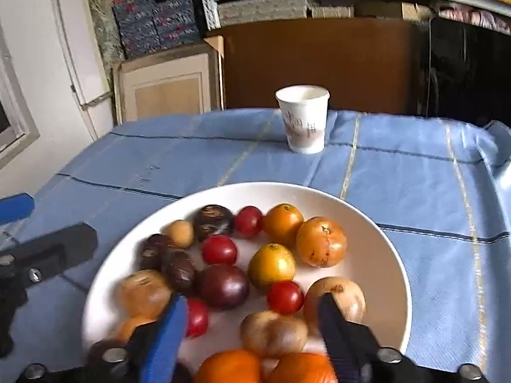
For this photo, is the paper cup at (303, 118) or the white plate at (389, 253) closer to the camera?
Looks like the white plate.
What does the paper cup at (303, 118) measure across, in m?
Roughly 0.062 m.
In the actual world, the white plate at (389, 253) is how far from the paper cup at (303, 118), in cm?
It comes to 23.1 cm.
